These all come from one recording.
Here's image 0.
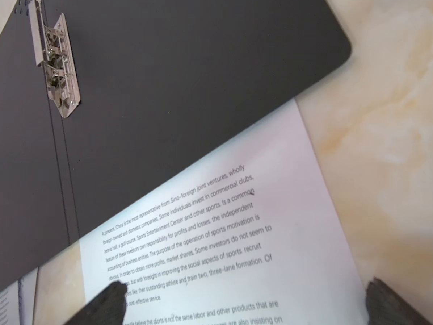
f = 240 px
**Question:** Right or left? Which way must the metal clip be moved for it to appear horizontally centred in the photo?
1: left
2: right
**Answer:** 2

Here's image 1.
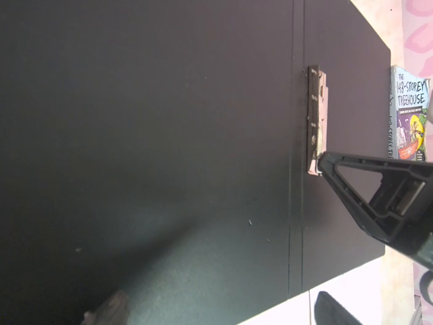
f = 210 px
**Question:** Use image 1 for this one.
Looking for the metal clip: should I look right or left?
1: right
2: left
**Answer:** 1

